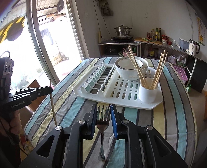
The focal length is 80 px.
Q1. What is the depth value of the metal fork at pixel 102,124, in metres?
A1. Roughly 0.102 m from the viewpoint.

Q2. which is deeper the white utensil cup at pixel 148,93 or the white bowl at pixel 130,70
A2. The white bowl is more distant.

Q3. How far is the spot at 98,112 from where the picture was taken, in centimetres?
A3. Close to 11.1 cm.

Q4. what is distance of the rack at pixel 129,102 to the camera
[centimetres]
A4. Around 26.1 cm.

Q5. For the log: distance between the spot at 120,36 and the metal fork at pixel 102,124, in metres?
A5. Around 1.365 m.

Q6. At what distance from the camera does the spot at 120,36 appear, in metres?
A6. About 1.102 m from the camera.

